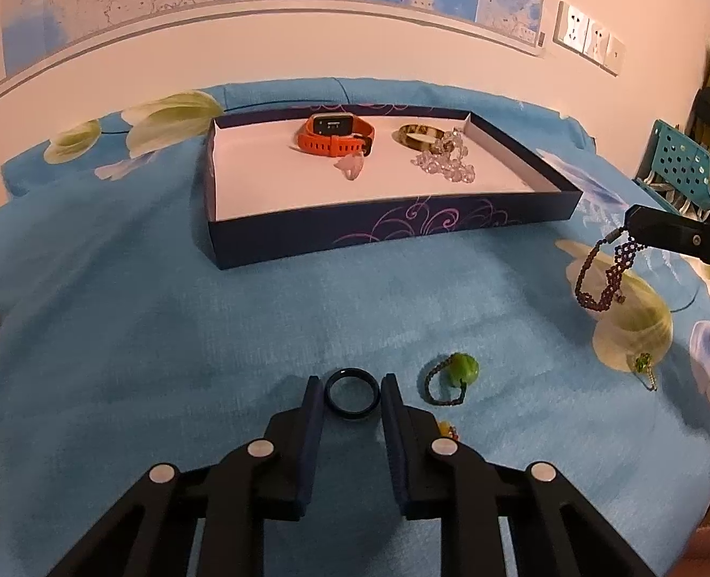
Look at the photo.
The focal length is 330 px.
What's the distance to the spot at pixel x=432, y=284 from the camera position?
Around 17.8 cm.

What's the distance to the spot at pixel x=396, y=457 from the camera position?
Around 7.9 cm.

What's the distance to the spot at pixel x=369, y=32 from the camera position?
Around 32.3 cm.

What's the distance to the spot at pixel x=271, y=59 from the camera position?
Around 31.4 cm.

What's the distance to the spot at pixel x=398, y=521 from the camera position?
Around 9.5 cm.

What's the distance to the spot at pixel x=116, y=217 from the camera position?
Around 19.5 cm.

